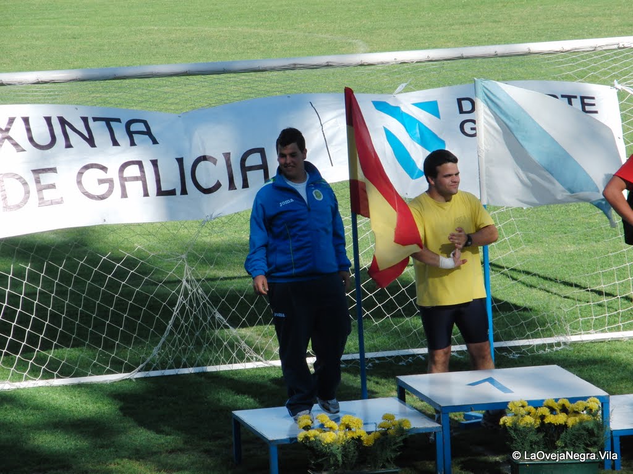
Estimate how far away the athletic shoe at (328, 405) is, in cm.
2377.0
